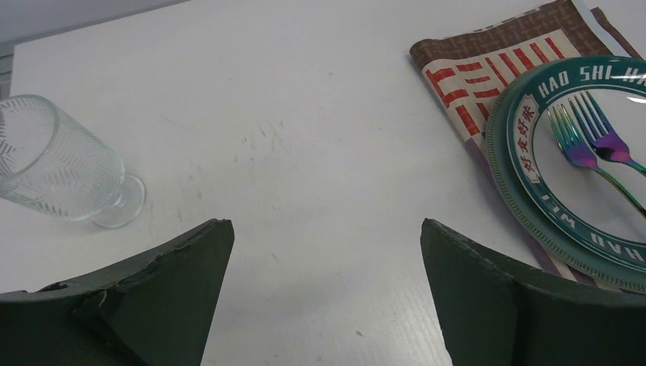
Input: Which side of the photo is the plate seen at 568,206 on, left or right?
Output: Right.
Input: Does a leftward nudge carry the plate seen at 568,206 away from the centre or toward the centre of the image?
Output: Toward the centre.
